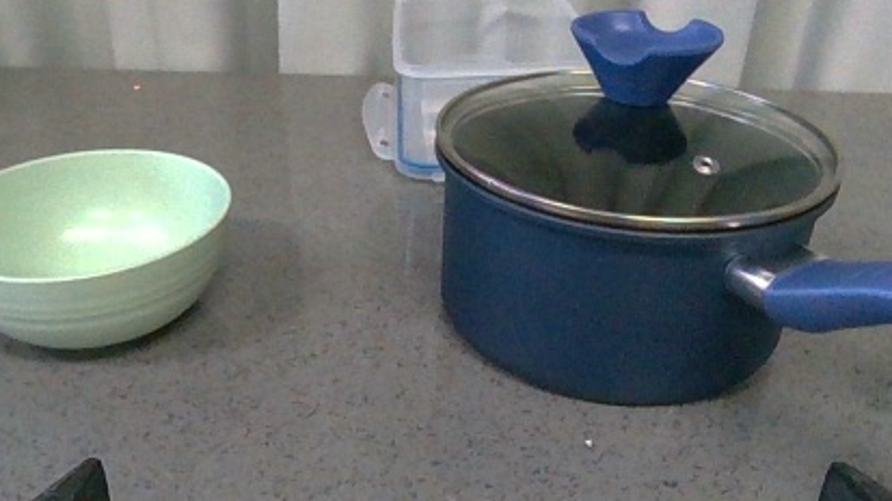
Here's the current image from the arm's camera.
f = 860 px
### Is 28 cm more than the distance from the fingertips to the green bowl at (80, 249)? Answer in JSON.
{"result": false}

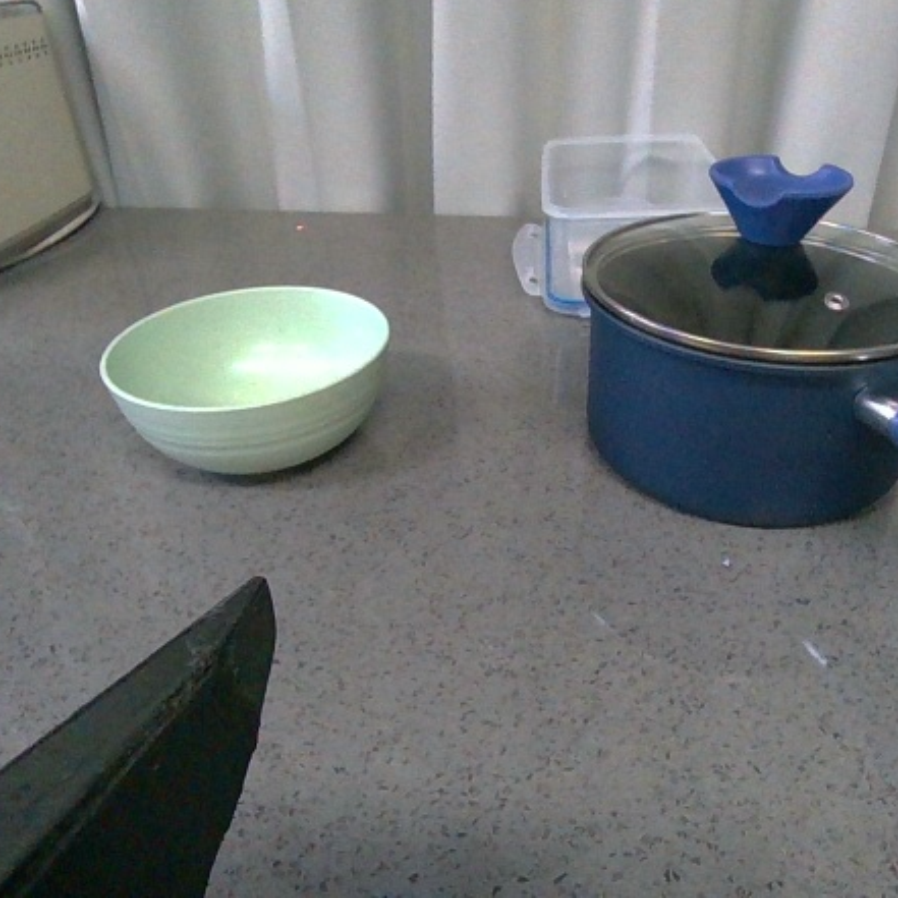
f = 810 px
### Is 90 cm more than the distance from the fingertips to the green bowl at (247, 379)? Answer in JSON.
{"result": true}

